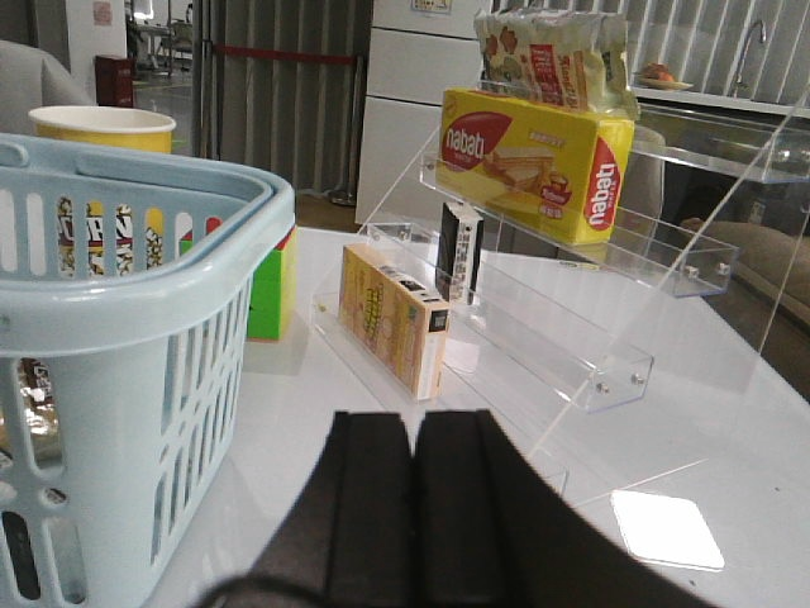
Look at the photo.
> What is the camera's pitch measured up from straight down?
About 67 degrees.
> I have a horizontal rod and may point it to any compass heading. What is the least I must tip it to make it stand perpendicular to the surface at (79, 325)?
About 12 degrees.
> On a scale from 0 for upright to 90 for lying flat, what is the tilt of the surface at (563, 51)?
About 21 degrees.
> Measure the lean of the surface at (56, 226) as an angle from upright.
About 6 degrees.
